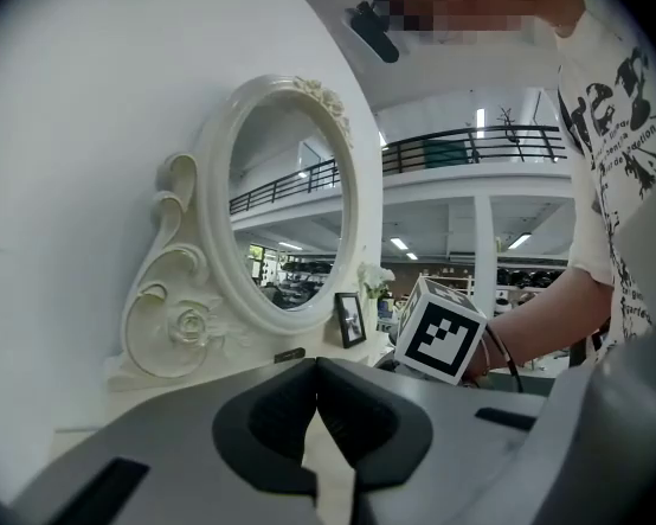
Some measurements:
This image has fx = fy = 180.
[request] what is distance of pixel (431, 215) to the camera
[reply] Depth: 127.6 inches.
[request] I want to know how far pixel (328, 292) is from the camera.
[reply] Approximately 21.0 inches.
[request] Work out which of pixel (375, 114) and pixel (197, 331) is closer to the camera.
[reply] Looks like pixel (197, 331).
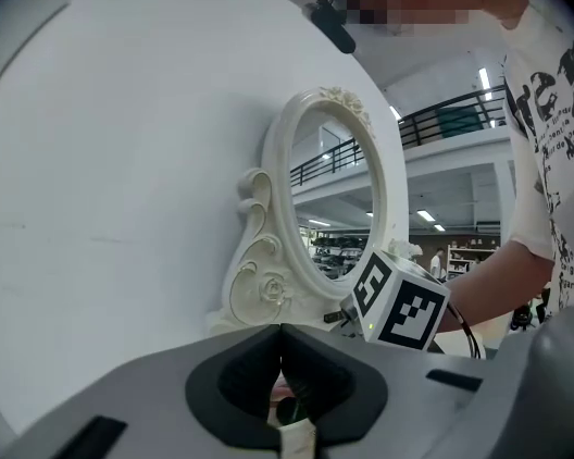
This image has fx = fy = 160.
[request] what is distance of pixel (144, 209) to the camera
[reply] Depth: 9.9 inches.
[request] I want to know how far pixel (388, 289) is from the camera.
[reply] Approximately 4.3 inches.
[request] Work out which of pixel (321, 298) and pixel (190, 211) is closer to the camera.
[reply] Looks like pixel (190, 211).
